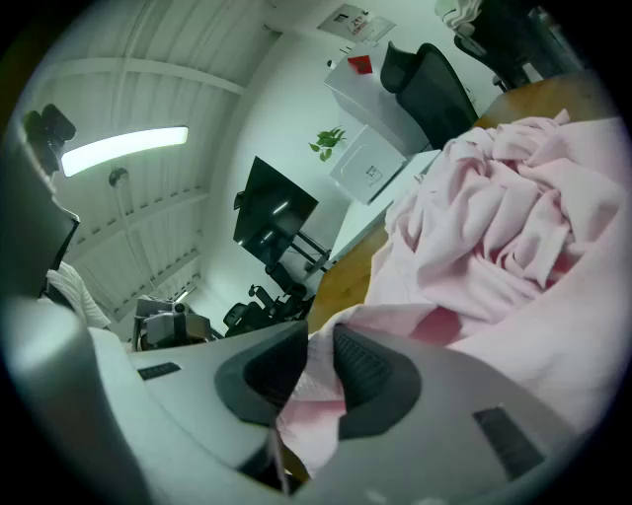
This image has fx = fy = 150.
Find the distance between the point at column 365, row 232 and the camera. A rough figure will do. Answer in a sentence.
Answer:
The picture puts the point at column 365, row 232 at a depth of 0.6 metres.
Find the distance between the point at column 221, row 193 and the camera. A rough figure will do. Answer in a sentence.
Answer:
The picture puts the point at column 221, row 193 at a depth of 2.1 metres.
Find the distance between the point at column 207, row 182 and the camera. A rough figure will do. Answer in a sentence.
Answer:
The picture puts the point at column 207, row 182 at a depth of 2.0 metres.
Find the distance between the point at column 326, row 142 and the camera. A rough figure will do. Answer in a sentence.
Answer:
The picture puts the point at column 326, row 142 at a depth of 0.8 metres.
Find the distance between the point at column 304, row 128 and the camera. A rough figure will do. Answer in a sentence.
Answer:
The picture puts the point at column 304, row 128 at a depth of 1.3 metres.
